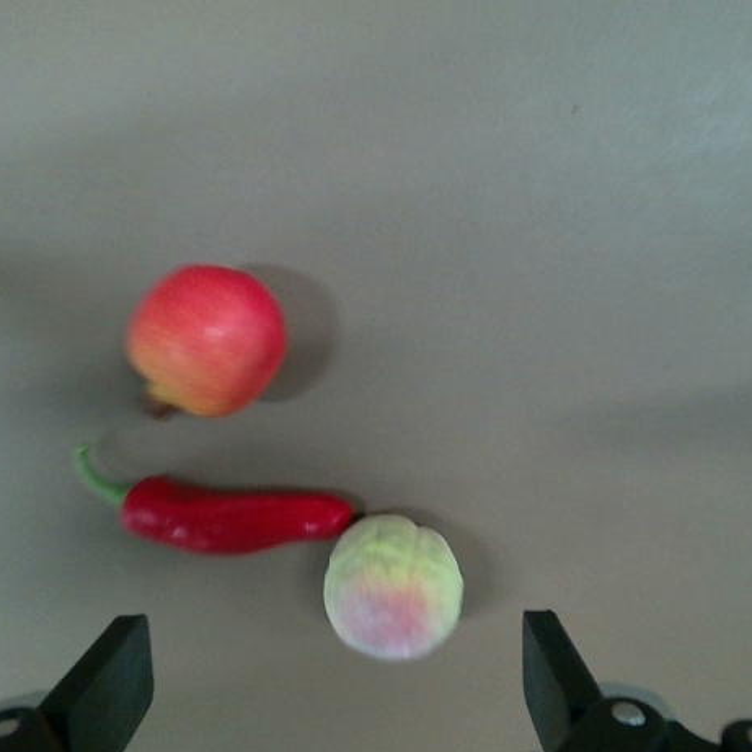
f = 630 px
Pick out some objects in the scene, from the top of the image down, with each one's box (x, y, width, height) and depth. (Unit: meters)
- red chili pepper: [75, 444, 279, 111]; 0.356 m
- green and pink peach: [323, 514, 140, 147]; 0.323 m

